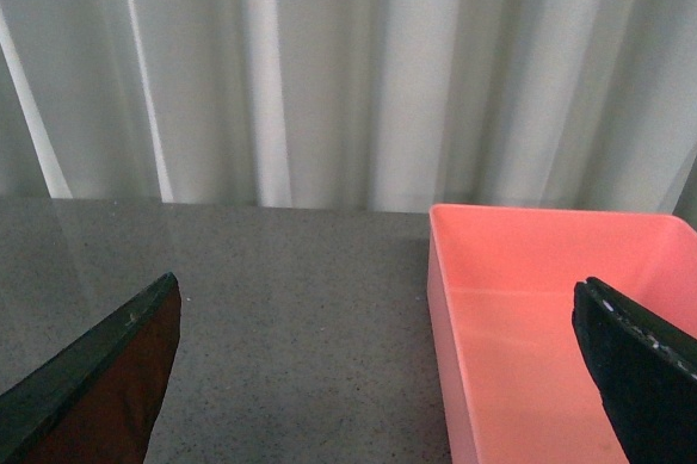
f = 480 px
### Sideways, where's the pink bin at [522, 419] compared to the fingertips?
right by 154 millimeters

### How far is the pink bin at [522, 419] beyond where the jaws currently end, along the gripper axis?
169 millimeters

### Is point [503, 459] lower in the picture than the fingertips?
yes

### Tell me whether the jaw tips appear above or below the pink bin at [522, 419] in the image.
above

